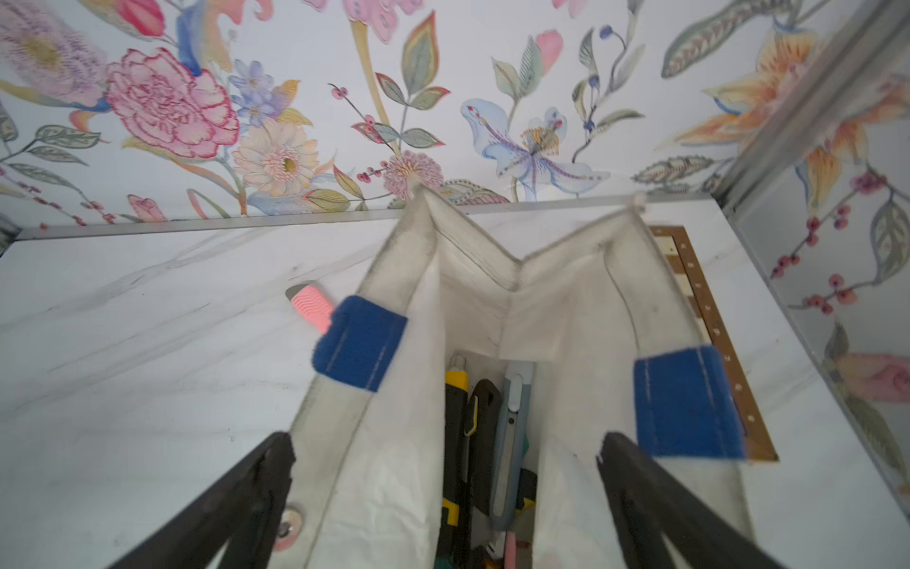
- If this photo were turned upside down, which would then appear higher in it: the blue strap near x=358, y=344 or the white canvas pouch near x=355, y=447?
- the white canvas pouch
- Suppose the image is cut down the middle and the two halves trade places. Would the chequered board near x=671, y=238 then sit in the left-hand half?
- yes
